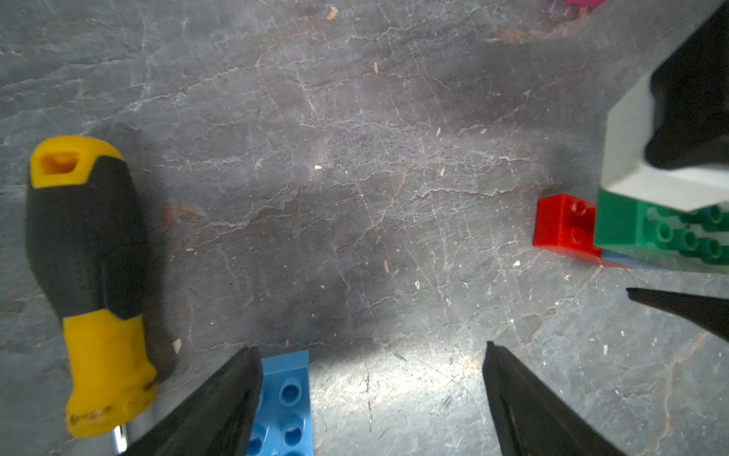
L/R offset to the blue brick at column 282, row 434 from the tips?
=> left by 37 millimeters
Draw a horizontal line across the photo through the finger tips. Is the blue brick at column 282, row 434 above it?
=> no
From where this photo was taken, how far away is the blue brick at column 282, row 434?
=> approx. 110 millimeters
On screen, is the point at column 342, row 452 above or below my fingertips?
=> below
